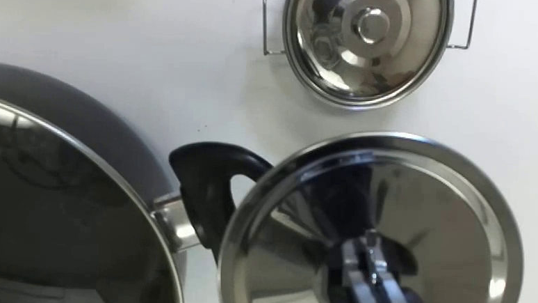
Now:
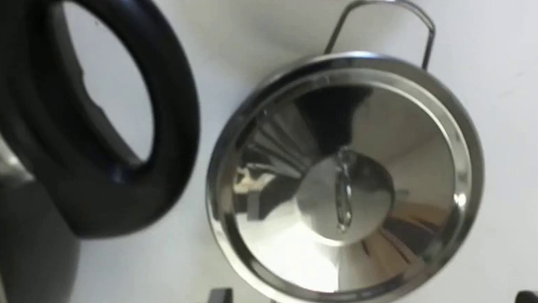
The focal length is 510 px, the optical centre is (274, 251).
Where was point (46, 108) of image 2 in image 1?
[221, 213]
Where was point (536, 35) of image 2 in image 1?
[463, 138]
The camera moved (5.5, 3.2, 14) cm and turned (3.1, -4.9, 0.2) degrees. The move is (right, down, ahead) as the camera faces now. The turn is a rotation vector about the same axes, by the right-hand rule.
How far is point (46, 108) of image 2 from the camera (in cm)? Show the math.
Same point in image 1: (221, 213)
Lens distortion: small
Without the rotation = (221, 213) rotated by (-3.1, 4.9, -0.2) degrees = (265, 241)
Parallax in x = 265 - 46 = 219 px
Pixels from centre = 265 - 274 = -9 px
Depth = (focal length * move right - pixels from centre * move ahead) / parallax = (510 * 5.5 - (-9) * 14) / 219 = (2805 - (-126)) / 219 = 2931 / 219 = 13.4 cm
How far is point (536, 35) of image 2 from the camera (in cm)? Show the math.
Same point in image 1: (463, 138)
Lens distortion: small
Without the rotation = (463, 138) rotated by (-3.1, 4.9, -0.2) degrees = (512, 162)
Parallax in y = 162 - 35 = 127 px
Pixels from centre = 162 - 251 = -89 px
Depth = (focal length * move down - pixels from centre * move ahead) / parallax = (510 * 3.2 - (-89) * 14) / 127 = (1632 - (-1246)) / 127 = 2878 / 127 = 22.7 cm
